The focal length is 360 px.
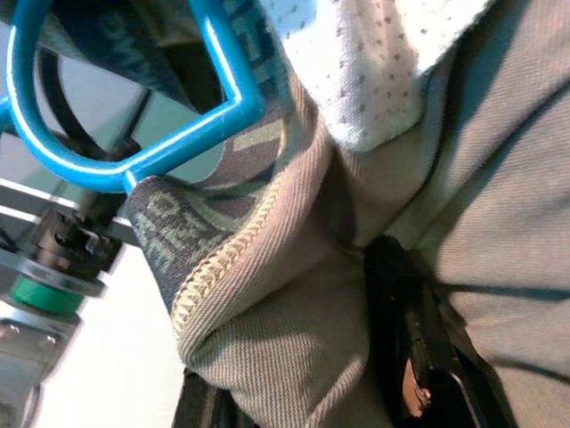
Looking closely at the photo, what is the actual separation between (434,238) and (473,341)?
0.024m

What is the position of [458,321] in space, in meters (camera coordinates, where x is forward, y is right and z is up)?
(0.084, 0.041, -0.027)

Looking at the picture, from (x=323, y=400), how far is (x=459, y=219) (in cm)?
4.9

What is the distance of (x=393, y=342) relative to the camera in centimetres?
7.5

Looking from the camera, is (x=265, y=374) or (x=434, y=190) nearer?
(x=265, y=374)

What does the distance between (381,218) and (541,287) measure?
36mm

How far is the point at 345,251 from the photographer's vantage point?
9.1 cm

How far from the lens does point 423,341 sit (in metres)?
0.067

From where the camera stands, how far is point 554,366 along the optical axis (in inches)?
2.40

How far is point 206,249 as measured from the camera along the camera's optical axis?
0.224 feet

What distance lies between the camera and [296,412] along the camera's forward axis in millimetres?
59

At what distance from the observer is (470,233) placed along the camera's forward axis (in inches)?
3.12

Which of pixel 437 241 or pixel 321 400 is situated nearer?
pixel 321 400

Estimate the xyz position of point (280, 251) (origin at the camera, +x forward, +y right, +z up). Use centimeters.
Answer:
(6.4, -0.1, -0.8)

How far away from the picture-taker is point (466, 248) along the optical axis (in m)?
0.081

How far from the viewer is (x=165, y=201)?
70mm

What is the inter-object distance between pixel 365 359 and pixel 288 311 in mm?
25

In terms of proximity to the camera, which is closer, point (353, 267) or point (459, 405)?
point (459, 405)

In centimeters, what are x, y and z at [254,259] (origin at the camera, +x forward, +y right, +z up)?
(6.2, -0.5, -0.9)
